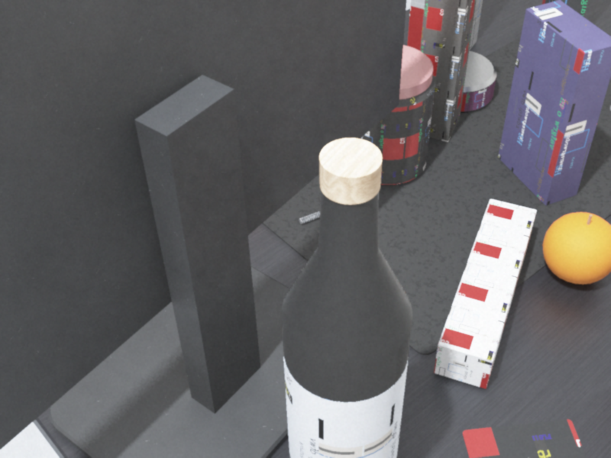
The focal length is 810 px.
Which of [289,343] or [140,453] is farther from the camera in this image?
[140,453]

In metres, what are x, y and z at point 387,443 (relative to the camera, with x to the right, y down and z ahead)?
(0.053, 0.138, 0.519)

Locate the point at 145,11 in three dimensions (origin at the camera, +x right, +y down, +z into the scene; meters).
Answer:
(-0.084, -0.114, 0.422)

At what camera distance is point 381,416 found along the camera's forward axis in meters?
0.488

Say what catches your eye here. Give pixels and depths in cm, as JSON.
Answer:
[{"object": "bottle", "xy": [346, 321], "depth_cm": 43.2}, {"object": "box", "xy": [555, 100], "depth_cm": 73.3}]

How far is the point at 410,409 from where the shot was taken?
0.637 m

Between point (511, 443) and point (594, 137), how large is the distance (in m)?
0.404

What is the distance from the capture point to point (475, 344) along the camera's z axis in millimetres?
631

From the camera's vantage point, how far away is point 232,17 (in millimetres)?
481

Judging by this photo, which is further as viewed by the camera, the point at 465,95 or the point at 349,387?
the point at 465,95

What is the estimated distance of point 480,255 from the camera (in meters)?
0.700

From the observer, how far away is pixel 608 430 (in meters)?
0.620

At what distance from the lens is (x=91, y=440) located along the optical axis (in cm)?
61.1

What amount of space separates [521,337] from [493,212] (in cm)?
12.0

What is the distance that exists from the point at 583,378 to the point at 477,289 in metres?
0.110

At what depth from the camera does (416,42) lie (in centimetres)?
98.4

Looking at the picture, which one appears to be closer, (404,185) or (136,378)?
(136,378)

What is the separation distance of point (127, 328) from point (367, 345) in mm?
176
